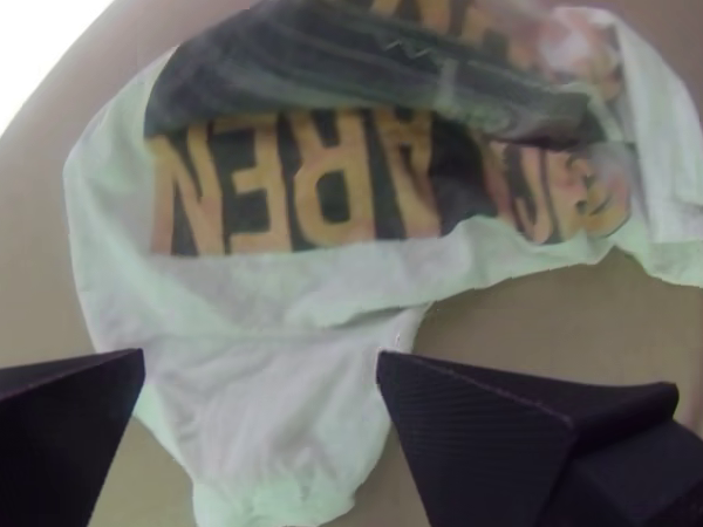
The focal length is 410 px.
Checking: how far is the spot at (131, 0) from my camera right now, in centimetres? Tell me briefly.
The camera sees the spot at (131, 0) at a depth of 32.1 cm.
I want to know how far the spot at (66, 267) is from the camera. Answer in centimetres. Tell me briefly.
Along the camera's viewing axis, the spot at (66, 267) is 28.3 cm out.
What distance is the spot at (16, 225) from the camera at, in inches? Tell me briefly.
The spot at (16, 225) sits 11.5 in from the camera.
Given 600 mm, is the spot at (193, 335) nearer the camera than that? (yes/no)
Yes.
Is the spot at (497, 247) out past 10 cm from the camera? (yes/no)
Yes.
